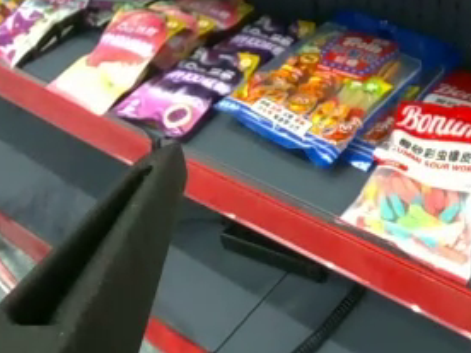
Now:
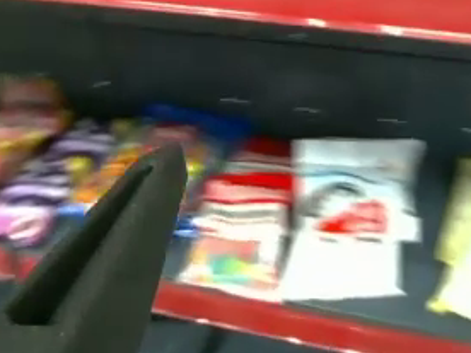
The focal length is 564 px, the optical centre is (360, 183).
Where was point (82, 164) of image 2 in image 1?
[251, 62]
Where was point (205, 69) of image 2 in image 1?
out of view
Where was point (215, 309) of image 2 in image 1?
[374, 266]
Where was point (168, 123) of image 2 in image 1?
[359, 33]
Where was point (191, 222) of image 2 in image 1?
[372, 153]
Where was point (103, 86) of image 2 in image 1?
out of view
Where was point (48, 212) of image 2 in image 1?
[203, 105]
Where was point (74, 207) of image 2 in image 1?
[231, 103]
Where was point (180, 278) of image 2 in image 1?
[343, 217]
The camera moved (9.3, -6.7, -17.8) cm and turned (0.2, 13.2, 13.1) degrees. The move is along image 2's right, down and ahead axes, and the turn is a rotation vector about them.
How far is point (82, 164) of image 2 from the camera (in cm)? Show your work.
Match in image 1: (251, 62)
Lens distortion: small
Corrected for the turn = (251, 62) rotated by (-0.2, -13.2, -13.1) degrees = (81, 100)
Shift in y = 100 - 164 = -64 px
Pixels from centre = 100 - 183 = -83 px
Depth = (focal length * move down - pixels from centre * move ahead) / shift = (564 * (-6.7) - (-83) * (-17.8)) / (-64) = (-3778.8 - 1477.4) / (-64) = -5256.2 / (-64) = 82.1 cm
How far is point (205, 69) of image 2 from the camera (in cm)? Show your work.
Match in image 1: out of view, so can't triangulate
Estimated depth ~ 82.7 cm
